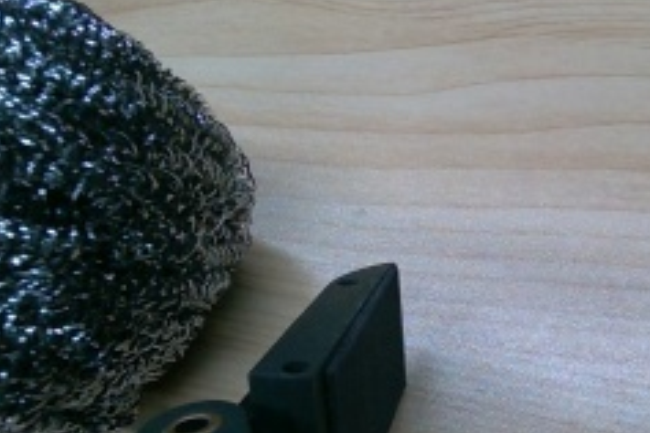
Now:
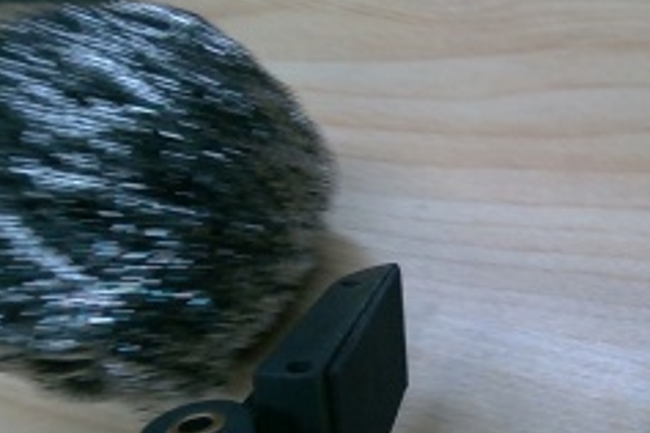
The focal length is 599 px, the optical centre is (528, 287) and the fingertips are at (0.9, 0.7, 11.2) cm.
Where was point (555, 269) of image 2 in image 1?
[504, 277]
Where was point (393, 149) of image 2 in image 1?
[328, 150]
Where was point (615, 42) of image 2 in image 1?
[568, 29]
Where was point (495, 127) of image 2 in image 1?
[438, 123]
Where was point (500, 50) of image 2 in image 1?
[444, 40]
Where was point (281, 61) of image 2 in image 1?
[202, 57]
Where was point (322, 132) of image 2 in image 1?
[232, 134]
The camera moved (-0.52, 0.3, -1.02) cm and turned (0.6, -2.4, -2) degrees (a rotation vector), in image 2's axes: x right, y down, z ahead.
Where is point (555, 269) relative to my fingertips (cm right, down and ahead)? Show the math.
Same point in image 1: (504, 277)
Lens distortion: small
With the camera's turn undone = (504, 277) rotated by (-0.6, 2.4, 2) degrees = (529, 283)
Shift in x = 529 - 555 = -26 px
Pixels from centre = 529 - 528 = 1 px
Depth = (focal length · move right - pixels from centre · move ahead) / shift = (599 · (-0.52) - 1 · (-1.02)) / (-26) = (-311.48 - (-1.02)) / (-26) = -310.46 / (-26) = 11.9 cm
Right of the camera = (x - centre x) · depth / focal length = (555 - 528) · 11.9 / 599 = 0.5 cm
Down from the camera = (y - centre y) · depth / focal length = (269 - 287) · 11.9 / 599 = -0.4 cm
From the fingertips = (right, down, depth) - fingertips = (0.5, -0.4, 11.9) - (0.9, 0.7, 11.2) = (-0.4, -1.1, 0.7) cm
Between the fingers? maybe
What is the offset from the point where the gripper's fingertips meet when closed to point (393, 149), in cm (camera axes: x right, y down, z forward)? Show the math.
Same point in image 1: (328, 150)
Lens distortion: small
With the camera's turn undone = (328, 150) rotated by (-0.6, 2.4, 2) degrees = (361, 152)
Shift in x = 361 - 393 = -32 px
Pixels from centre = 361 - 528 = -167 px
Depth = (focal length · move right - pixels from centre · move ahead) / shift = (599 · (-0.52) - (-167) · (-1.02)) / (-32) = (-311.48 - 170.34) / (-32) = -481.82 / (-32) = 15.1 cm
Right of the camera = (x - centre x) · depth / focal length = (393 - 528) · 15.1 / 599 = -3.4 cm
Down from the camera = (y - centre y) · depth / focal length = (149 - 287) · 15.1 / 599 = -3.5 cm
From the fingertips = (right, down, depth) - fingertips = (-3.4, -3.5, 15.1) - (0.9, 0.7, 11.2) = (-4.3, -4.2, 3.9) cm
Between the fingers? no
